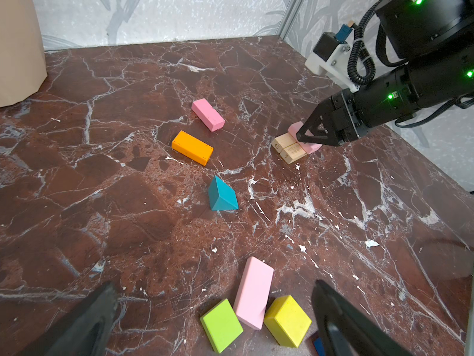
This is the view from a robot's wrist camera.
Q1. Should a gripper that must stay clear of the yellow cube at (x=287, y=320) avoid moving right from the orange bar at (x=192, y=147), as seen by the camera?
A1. yes

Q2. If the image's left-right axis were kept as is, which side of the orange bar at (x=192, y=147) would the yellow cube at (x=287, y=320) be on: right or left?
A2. right

